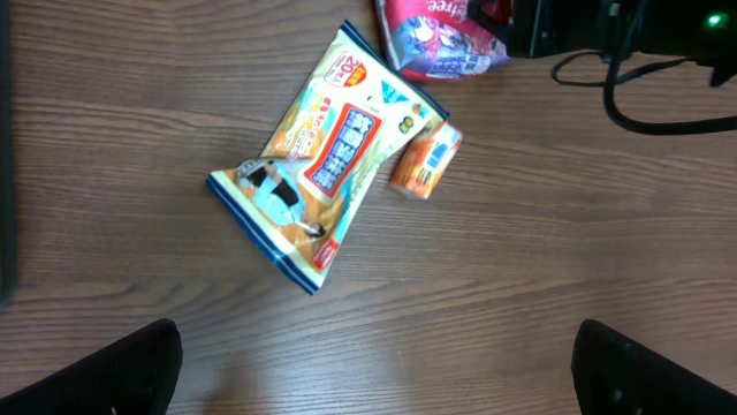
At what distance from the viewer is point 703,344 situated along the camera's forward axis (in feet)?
1.724

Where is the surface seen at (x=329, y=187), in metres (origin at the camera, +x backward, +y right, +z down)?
(-0.345, -0.037, -0.020)

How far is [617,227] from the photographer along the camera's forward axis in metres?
0.475

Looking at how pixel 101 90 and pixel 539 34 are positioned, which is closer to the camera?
pixel 539 34

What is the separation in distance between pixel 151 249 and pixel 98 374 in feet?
1.044

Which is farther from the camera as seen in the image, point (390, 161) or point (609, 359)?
point (390, 161)

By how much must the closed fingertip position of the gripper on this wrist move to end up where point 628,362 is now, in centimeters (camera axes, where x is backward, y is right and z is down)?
(1.9, 5.4, -0.2)

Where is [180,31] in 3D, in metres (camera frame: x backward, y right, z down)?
(-0.339, -0.174, -0.162)

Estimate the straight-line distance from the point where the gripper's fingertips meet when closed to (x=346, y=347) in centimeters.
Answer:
32.8

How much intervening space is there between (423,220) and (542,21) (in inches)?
8.50

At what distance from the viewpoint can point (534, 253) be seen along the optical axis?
448 millimetres

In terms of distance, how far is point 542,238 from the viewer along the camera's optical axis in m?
0.449

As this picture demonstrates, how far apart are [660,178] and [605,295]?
0.563 feet

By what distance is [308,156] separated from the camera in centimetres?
35.0

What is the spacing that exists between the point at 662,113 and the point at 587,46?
0.304 metres

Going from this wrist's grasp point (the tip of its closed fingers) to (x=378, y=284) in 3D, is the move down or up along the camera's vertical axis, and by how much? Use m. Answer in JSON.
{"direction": "down", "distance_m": 0.047}

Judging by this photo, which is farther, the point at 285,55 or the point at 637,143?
the point at 637,143

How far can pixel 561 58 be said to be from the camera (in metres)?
0.437

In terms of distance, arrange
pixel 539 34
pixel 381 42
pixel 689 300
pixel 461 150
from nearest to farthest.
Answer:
pixel 539 34 < pixel 381 42 < pixel 461 150 < pixel 689 300

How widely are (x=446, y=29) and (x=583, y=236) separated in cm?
30.4

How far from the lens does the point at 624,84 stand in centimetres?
46.2

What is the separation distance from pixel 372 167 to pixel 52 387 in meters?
0.308

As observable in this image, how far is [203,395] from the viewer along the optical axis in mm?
371

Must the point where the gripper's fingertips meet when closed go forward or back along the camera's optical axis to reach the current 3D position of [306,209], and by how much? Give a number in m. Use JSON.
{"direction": "forward", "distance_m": 0.236}

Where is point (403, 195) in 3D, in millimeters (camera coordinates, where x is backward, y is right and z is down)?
(-402, 36, -14)

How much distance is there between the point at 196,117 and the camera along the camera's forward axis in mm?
348

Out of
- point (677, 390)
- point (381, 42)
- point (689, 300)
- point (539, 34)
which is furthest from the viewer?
point (689, 300)
